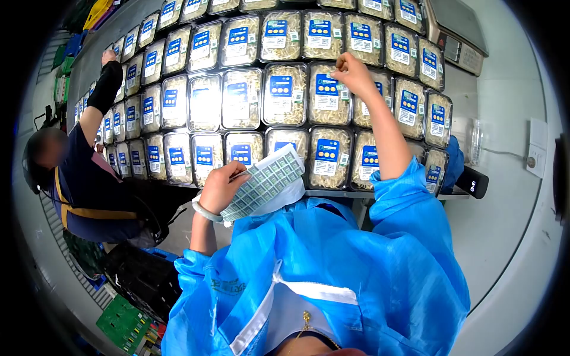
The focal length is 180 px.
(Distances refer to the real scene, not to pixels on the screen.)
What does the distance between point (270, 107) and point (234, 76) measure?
142 mm

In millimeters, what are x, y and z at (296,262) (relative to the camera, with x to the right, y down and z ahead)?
(10, 106, 216)

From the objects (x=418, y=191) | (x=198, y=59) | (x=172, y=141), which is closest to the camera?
(x=418, y=191)

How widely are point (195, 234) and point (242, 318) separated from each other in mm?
222

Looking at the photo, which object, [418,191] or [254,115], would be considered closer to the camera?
[418,191]

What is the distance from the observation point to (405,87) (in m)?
0.40

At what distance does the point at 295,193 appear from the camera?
486 millimetres

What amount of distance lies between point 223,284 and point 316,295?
14.7cm

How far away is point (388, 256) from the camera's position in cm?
18.0

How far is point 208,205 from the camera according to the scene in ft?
1.06

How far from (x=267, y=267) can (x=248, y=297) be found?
1.72 inches

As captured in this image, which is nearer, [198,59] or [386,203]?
[386,203]

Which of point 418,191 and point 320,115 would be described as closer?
point 418,191

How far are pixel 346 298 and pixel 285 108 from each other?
443 millimetres

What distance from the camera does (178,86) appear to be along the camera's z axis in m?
0.45

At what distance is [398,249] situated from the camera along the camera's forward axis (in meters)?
0.17

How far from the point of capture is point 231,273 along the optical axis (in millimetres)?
252

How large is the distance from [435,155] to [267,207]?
55.8 cm

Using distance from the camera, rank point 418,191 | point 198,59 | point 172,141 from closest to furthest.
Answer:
point 418,191 → point 198,59 → point 172,141

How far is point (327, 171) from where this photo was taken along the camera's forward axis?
1.638 feet

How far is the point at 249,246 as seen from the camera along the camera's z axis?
0.863ft

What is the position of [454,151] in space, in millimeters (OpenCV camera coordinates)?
(575, -97, 433)

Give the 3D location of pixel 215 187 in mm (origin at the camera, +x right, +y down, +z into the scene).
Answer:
(-140, 14, 329)
